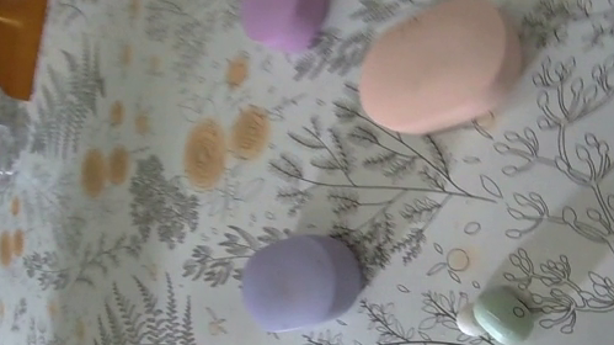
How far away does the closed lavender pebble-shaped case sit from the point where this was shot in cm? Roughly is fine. 21 centimetres
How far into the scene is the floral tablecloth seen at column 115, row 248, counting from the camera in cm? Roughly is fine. 36 centimetres
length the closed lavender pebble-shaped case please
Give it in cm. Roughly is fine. 6 centimetres
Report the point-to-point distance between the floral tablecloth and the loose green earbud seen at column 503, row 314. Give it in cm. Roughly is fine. 30 centimetres
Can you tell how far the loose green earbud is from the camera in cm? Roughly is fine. 16 centimetres
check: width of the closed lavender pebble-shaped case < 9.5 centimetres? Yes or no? yes
